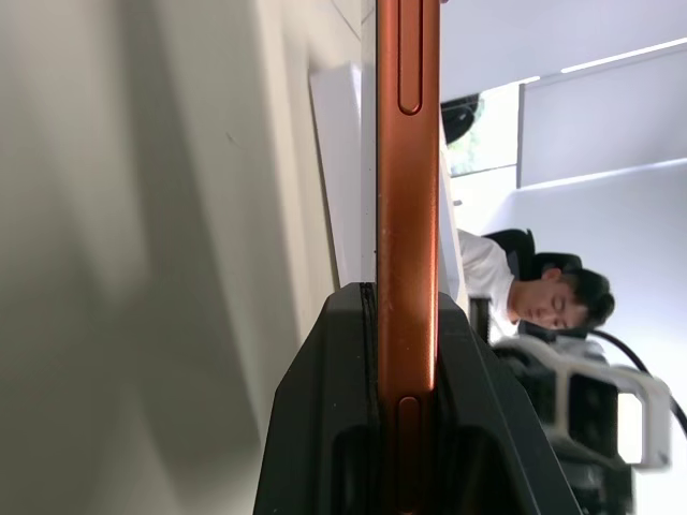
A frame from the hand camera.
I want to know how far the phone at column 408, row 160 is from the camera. Approximately 66 mm.
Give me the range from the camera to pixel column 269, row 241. Close to 171 mm.
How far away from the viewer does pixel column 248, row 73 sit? Looks like 174 mm.
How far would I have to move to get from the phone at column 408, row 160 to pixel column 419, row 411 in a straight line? I'd say 38 mm.
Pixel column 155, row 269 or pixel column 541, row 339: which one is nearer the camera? I'd say pixel column 155, row 269.
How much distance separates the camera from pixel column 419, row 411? About 63 mm from the camera.
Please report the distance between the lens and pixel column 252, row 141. Close to 170 mm.
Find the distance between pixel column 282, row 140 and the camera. 196 mm or so.
